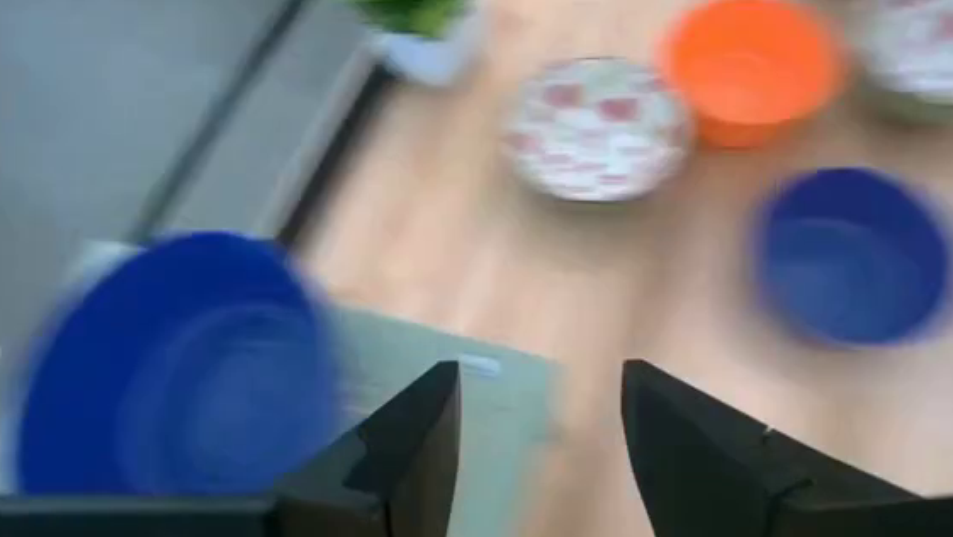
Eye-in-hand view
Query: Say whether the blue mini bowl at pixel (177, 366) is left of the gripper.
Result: yes
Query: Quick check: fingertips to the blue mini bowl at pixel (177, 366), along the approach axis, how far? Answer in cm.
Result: I'd say 10.8 centimetres.
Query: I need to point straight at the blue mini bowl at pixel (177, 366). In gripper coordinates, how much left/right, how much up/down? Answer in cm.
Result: It's 14.4 centimetres to the left and 5.1 centimetres down.
